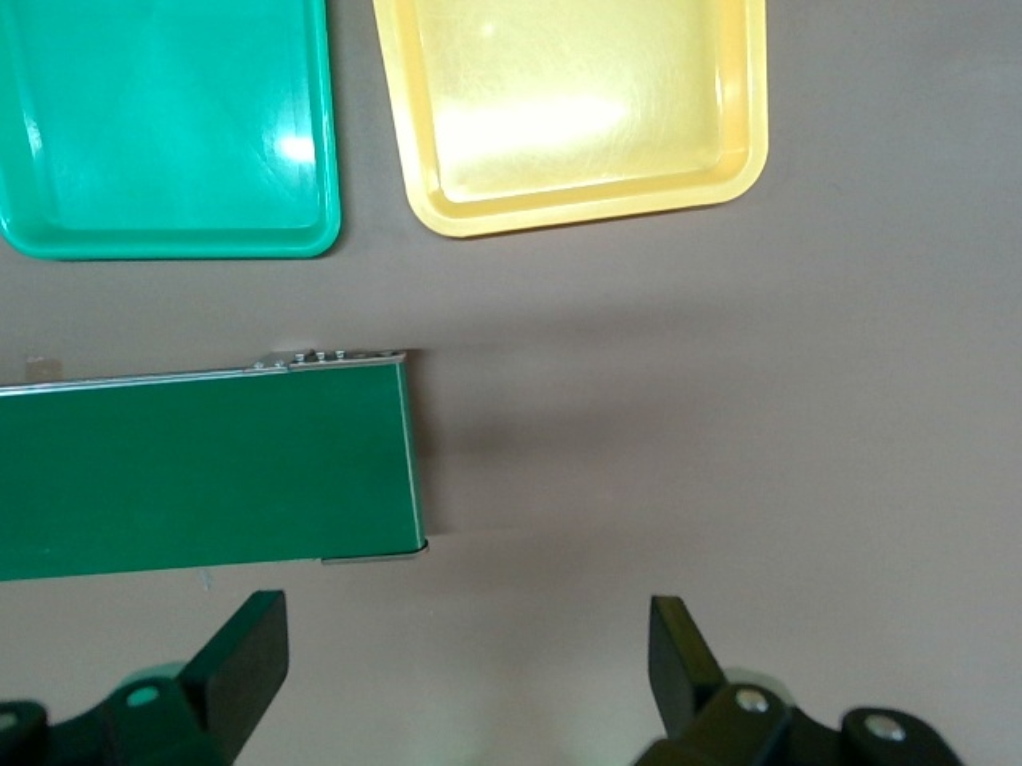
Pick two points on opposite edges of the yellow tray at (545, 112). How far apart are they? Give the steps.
Actual span: about 26.7 cm
Opposite edges: (395, 118), (765, 118)
Span in the image = 765 - 395 = 370 px
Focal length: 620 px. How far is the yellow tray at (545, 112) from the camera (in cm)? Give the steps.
Distance from the camera = focal length * actual span / span in the image = 620 * 26.7 / 370 = 44.7 cm
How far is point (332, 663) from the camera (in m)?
0.587
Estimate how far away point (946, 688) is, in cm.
60.8
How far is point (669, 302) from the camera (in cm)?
50.1
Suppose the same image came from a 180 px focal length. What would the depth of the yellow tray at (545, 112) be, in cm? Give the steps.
Distance from the camera = focal length * actual span / span in the image = 180 * 26.7 / 370 = 13.0 cm
